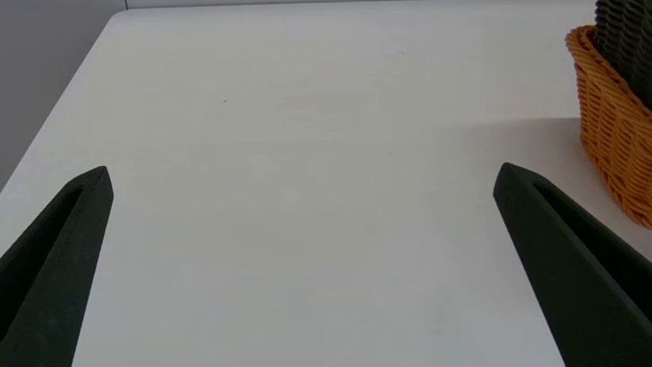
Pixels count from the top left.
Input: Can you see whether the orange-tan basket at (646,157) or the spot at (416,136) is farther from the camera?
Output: spot at (416,136)
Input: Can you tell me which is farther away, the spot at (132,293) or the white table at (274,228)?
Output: white table at (274,228)
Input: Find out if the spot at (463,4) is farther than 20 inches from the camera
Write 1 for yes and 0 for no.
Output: 1
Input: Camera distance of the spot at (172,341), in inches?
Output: 12.0
